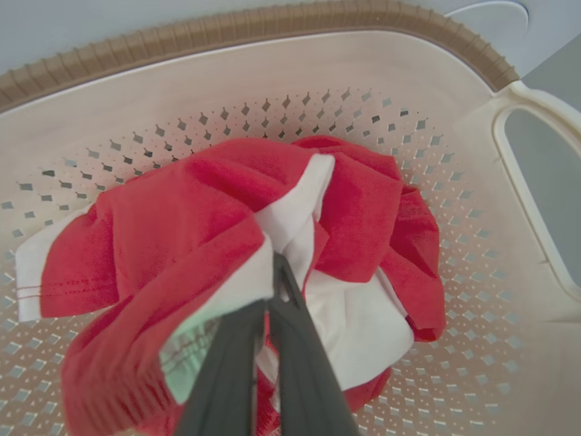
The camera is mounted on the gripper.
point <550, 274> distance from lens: 128 mm
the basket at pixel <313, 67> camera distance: 137 mm
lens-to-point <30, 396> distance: 137 mm
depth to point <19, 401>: 132 mm
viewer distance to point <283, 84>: 140 mm
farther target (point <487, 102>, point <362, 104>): Point <362, 104>
